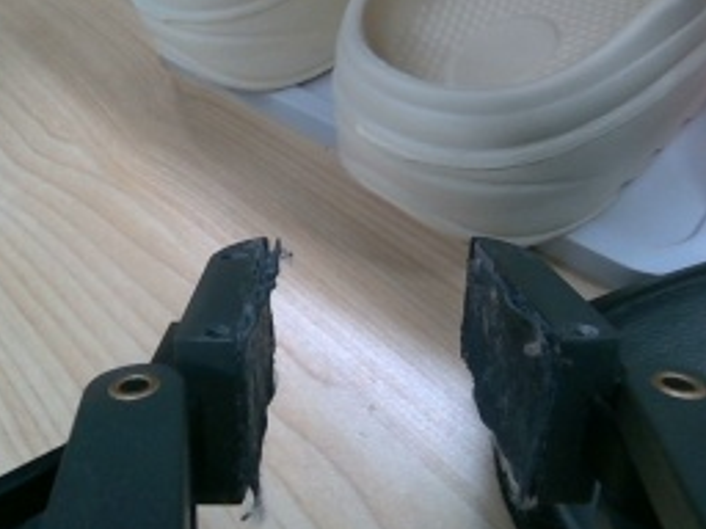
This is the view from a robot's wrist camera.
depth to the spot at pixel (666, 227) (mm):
172
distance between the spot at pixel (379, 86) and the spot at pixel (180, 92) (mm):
134
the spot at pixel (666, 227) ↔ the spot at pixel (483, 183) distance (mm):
61
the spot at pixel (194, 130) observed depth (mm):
235
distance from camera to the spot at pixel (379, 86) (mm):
144
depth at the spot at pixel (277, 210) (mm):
208
